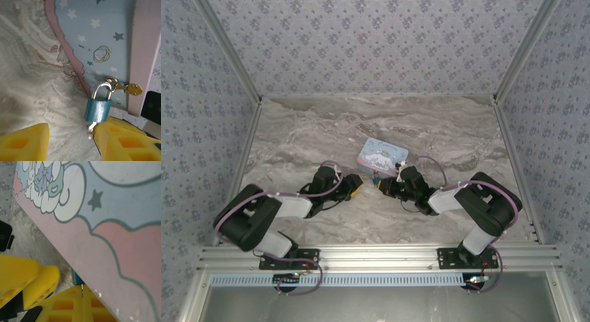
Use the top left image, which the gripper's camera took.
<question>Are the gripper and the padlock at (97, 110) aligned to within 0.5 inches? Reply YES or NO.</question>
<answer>NO</answer>
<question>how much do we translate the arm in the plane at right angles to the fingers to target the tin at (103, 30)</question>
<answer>0.7 inches right and 2.5 inches up</answer>
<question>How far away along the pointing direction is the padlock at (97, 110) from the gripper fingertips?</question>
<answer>1.4 inches</answer>
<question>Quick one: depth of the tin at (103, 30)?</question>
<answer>3.3 inches</answer>
